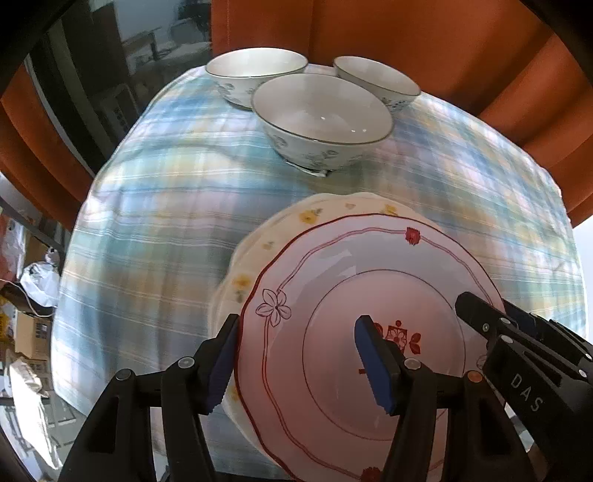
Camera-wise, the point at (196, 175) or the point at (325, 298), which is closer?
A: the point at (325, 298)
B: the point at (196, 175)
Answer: A: the point at (325, 298)
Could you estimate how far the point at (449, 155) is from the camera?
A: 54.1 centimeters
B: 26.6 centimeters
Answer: B: 26.6 centimeters
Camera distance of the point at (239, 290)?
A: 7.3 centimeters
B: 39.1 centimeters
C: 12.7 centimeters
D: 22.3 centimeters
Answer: C: 12.7 centimeters
